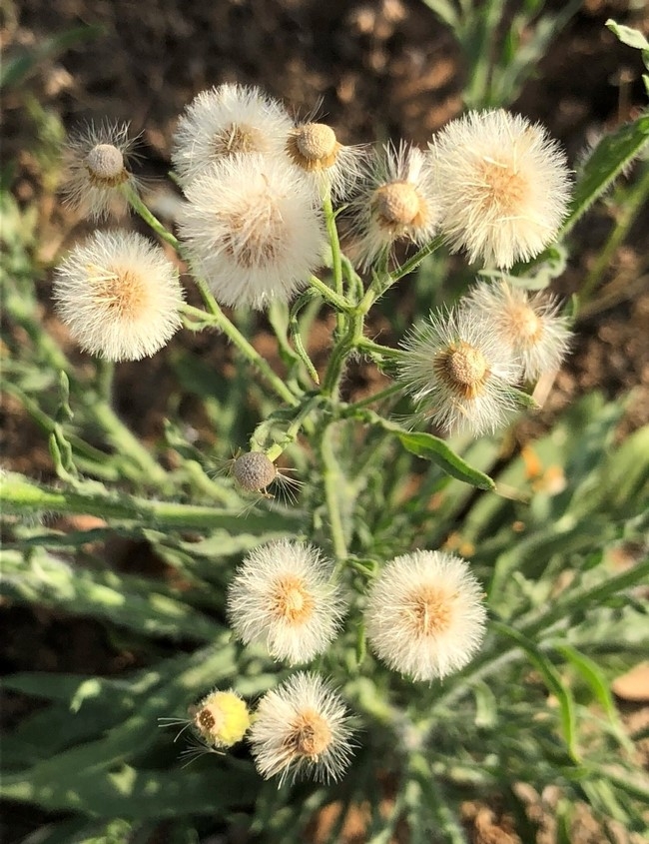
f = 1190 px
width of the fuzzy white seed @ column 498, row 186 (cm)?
Approximately 1.5 cm
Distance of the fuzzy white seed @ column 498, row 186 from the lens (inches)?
Approximately 4.6 in
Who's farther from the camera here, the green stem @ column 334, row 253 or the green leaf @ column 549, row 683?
The green leaf
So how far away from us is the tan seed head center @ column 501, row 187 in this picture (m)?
Approximately 0.117 m
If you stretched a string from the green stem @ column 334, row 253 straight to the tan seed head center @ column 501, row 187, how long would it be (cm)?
Approximately 1.8 cm
